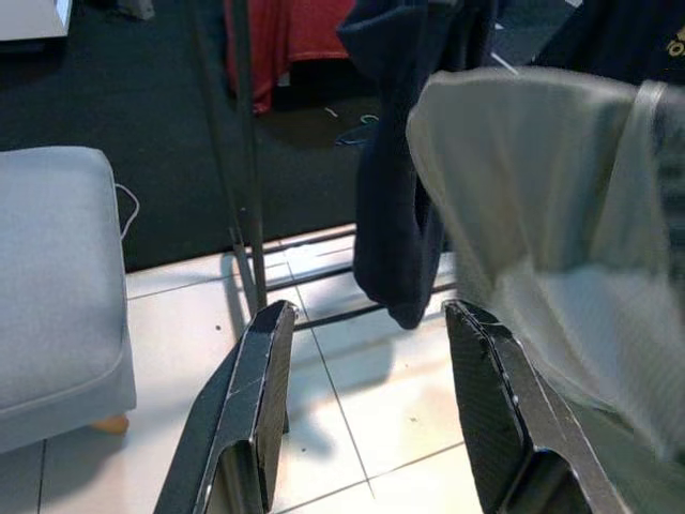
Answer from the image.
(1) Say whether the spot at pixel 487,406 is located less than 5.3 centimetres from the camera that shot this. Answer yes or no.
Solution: no
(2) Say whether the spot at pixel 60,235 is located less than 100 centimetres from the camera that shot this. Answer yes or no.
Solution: yes
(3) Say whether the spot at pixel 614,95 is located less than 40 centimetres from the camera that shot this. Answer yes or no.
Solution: yes
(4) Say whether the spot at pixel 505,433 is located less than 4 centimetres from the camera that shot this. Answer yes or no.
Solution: no
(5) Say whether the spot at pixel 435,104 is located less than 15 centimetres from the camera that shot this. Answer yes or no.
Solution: no
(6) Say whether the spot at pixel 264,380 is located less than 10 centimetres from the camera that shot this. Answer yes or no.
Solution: yes
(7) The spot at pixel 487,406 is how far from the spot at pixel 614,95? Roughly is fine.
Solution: 17 centimetres
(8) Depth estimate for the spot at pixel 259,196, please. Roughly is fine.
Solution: 55 centimetres
